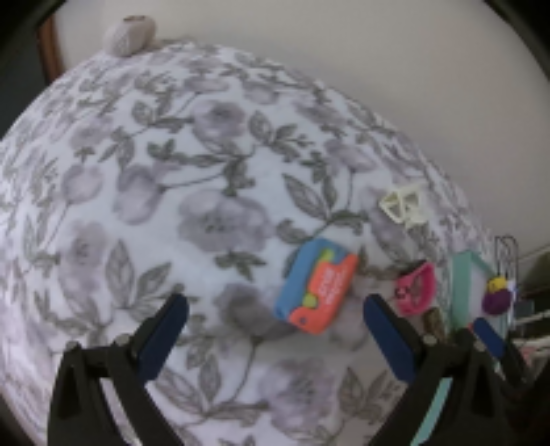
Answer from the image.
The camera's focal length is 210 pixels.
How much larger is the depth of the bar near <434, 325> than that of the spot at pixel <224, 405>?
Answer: Roughly 0.050 meters farther from the camera.
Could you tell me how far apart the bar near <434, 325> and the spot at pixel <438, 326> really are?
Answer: Around 0.008 meters.
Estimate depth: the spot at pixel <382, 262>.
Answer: 0.184 meters.
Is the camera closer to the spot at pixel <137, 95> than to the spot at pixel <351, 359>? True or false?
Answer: False
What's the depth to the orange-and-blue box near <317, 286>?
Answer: 0.140 meters from the camera.
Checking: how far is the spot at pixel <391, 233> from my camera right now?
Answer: 0.199 meters from the camera.
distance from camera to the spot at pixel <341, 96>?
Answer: It's roughly 0.269 meters from the lens.
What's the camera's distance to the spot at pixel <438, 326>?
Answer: Somewhere near 0.164 meters.
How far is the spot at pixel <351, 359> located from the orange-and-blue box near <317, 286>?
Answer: Straight line: 0.077 meters.
